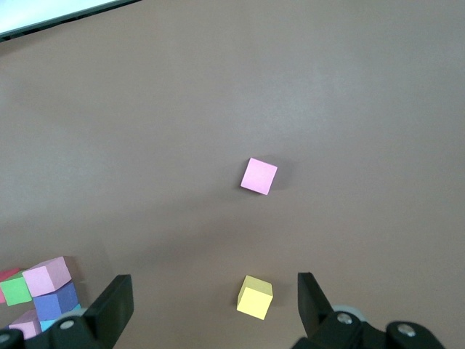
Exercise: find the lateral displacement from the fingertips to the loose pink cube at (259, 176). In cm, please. right by 6.7
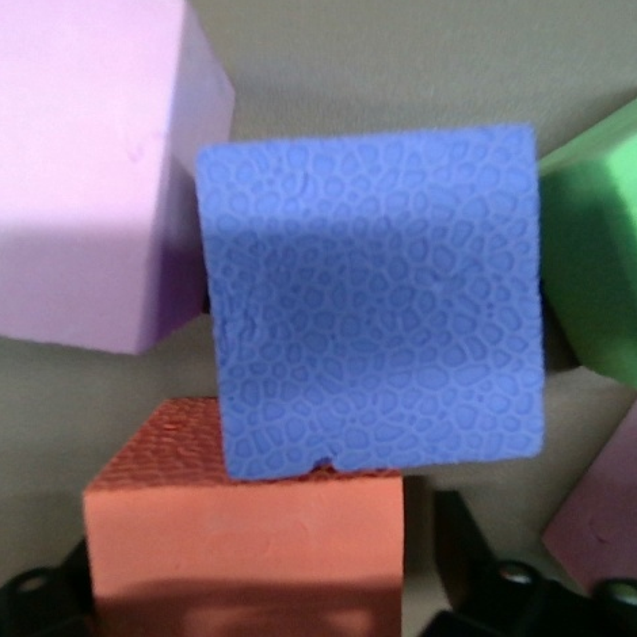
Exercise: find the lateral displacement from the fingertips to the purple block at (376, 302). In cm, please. right by 1.9
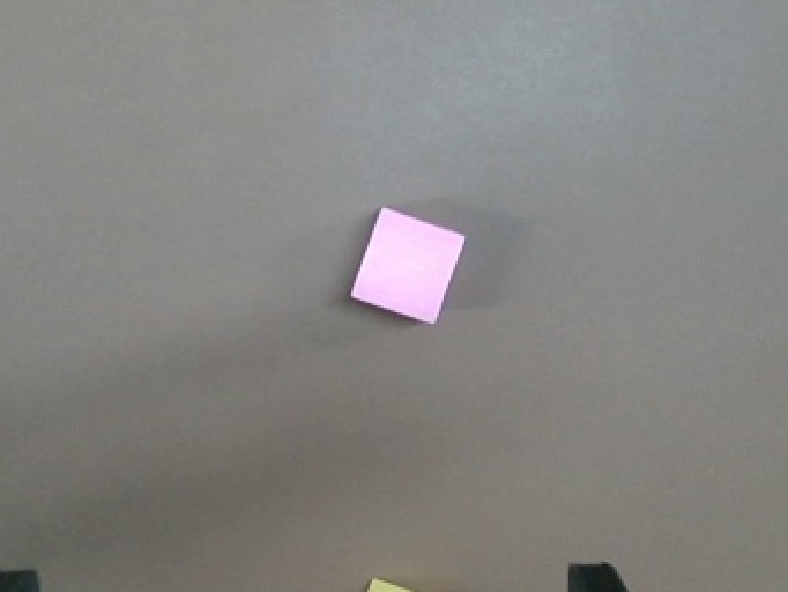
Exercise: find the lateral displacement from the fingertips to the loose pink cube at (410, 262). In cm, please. right by 4.4
